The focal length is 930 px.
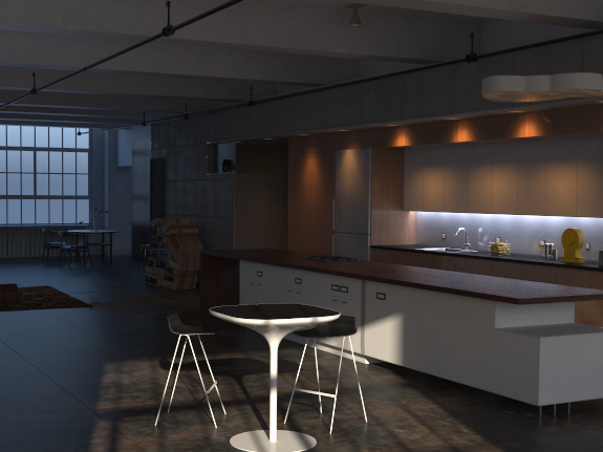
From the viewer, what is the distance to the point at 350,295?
9904 mm

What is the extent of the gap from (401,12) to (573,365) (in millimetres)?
5309

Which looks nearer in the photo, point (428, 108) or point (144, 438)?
point (144, 438)

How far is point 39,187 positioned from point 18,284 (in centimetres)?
834

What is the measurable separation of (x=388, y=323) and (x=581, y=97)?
2.81 metres

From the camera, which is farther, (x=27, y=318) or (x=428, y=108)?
(x=27, y=318)

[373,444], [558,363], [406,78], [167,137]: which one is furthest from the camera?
[167,137]

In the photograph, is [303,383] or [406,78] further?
[406,78]

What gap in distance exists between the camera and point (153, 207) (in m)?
20.0

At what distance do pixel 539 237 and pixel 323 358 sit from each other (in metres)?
3.32

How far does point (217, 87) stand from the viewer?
16655 millimetres

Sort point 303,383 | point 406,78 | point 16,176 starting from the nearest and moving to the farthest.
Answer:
point 303,383
point 406,78
point 16,176

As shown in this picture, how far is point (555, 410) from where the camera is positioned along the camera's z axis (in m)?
7.59

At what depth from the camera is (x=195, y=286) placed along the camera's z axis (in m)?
17.2

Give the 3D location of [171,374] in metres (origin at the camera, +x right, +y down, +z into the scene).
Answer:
(-1.27, 1.46, 9.01)

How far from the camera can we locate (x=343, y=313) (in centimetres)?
1004

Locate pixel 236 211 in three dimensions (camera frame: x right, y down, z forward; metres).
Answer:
(-1.16, -0.26, 16.43)

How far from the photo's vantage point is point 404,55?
11601 mm

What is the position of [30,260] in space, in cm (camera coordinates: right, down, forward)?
(-699, 89, 2369)

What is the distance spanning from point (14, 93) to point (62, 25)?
8.70 meters

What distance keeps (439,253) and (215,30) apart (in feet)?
13.3

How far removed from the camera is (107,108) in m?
18.6

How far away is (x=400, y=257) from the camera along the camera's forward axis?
12.8 meters
